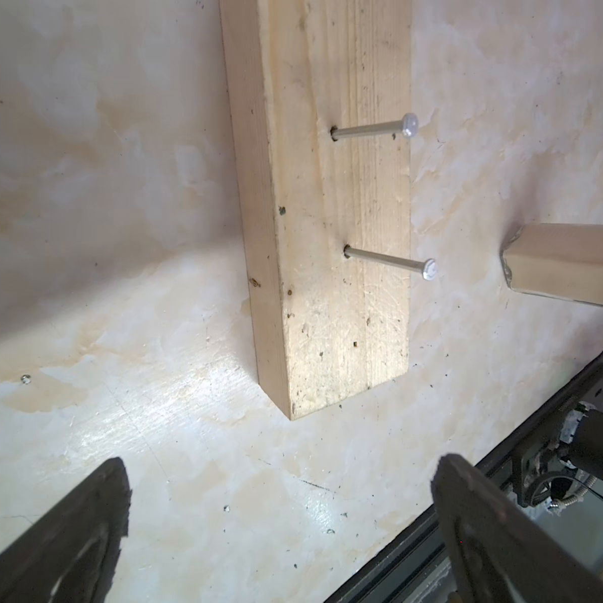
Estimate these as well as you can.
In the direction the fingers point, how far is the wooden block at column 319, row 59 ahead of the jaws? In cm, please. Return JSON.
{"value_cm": 9.9}
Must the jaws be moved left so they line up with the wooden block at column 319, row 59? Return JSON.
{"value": false}
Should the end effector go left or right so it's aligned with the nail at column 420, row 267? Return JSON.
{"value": "right"}
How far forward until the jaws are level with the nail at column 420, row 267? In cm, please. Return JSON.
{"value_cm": 4.7}
